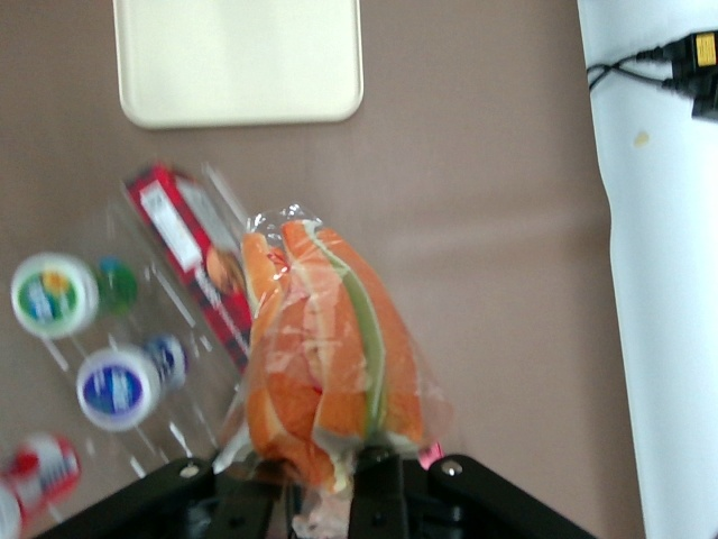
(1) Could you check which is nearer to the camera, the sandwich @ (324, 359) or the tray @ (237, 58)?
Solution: The sandwich
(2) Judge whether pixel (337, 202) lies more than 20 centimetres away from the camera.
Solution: Yes
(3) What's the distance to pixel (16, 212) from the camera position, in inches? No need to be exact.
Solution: Around 19 inches
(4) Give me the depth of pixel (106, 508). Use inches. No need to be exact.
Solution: Around 4 inches
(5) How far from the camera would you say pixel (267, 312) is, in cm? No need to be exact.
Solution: Around 14 centimetres
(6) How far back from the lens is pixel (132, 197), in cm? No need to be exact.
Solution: Around 37 centimetres
